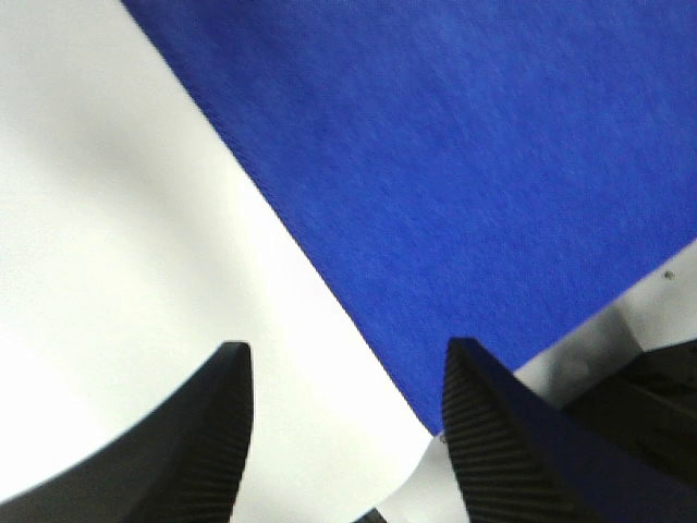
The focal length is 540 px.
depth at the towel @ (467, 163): 10 inches
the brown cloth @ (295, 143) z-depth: not visible
